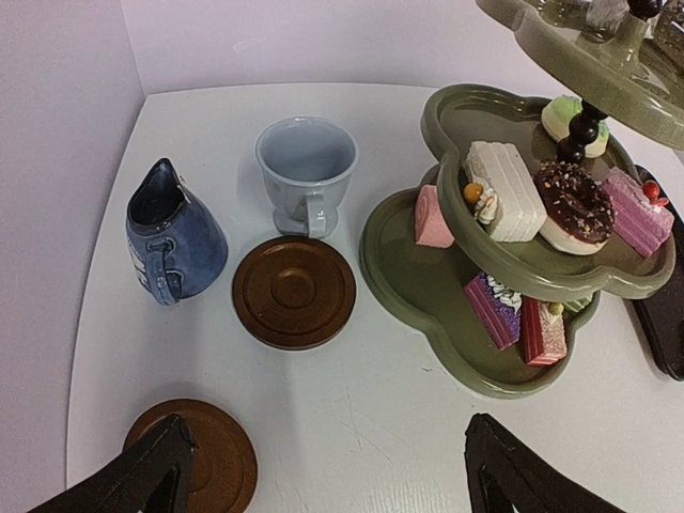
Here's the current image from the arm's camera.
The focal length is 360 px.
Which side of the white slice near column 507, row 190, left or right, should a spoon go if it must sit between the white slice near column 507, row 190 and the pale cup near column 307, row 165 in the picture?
left

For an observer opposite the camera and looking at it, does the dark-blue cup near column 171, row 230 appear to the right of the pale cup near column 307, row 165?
yes

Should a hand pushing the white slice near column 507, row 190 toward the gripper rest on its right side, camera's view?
yes

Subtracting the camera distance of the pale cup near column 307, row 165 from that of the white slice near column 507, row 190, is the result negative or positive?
negative

